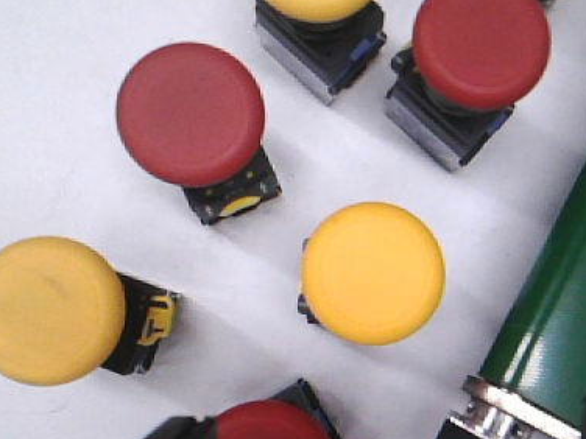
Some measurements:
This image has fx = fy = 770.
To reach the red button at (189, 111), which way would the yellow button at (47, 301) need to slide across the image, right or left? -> right
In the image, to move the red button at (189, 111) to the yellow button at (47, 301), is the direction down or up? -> down
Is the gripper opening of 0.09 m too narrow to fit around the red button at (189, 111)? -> No.
